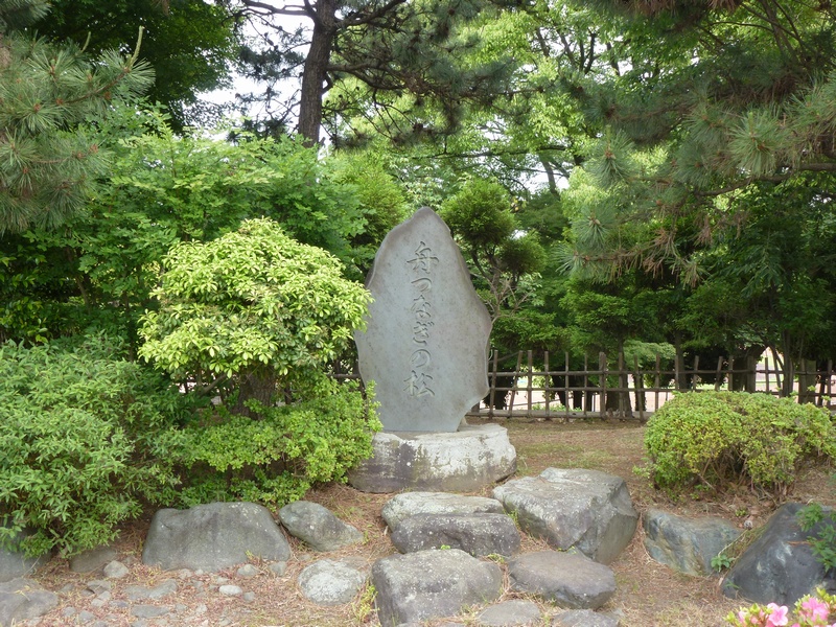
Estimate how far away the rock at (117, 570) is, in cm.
460.9
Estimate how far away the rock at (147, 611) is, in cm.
422.7
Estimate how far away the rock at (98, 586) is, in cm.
444.1
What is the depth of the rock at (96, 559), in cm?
468.8
